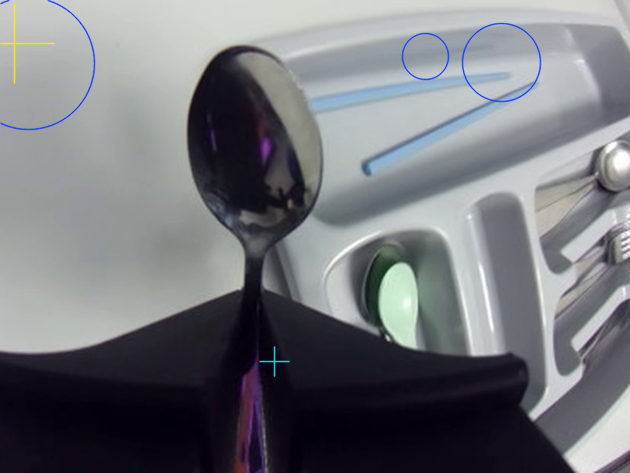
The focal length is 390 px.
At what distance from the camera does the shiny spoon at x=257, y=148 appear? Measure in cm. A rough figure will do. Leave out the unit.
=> 8
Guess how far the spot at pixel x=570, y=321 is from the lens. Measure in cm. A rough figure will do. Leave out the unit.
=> 24
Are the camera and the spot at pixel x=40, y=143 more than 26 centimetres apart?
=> no
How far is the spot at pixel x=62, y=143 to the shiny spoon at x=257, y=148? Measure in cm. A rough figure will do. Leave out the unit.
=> 12
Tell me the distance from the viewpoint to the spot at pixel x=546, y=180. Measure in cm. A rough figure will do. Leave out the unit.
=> 24
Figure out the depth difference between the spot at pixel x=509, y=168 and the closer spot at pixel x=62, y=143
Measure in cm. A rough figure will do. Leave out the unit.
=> 3
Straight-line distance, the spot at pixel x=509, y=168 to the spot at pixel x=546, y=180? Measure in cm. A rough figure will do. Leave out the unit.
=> 10
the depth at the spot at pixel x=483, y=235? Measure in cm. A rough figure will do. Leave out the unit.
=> 20
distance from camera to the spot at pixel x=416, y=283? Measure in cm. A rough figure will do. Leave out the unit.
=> 19
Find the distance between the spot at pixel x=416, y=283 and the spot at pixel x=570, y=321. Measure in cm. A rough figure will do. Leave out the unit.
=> 15
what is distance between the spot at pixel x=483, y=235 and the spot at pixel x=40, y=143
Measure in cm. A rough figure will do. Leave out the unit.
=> 23
